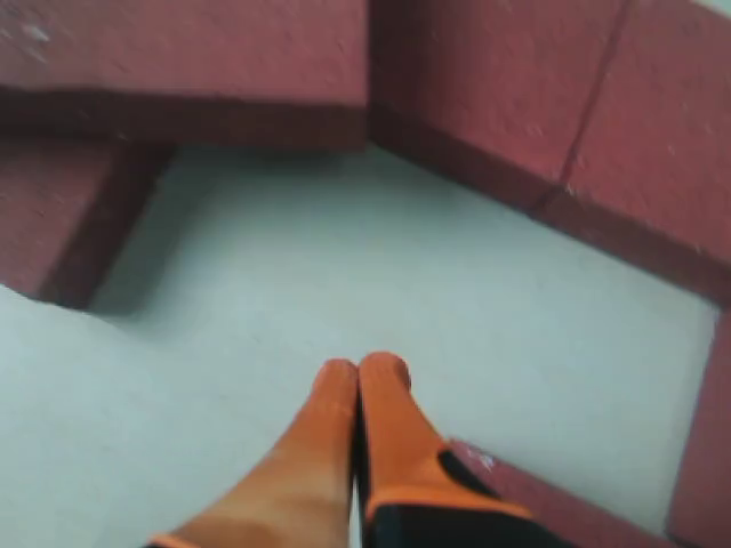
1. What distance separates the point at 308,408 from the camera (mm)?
93mm from the camera.
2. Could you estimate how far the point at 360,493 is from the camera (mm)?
I'd say 104mm.
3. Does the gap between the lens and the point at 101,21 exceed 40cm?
no
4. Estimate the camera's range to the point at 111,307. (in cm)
28.6cm, roughly.
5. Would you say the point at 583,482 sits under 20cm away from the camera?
no
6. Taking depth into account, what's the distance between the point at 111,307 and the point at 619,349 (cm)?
My estimate is 26.1cm.
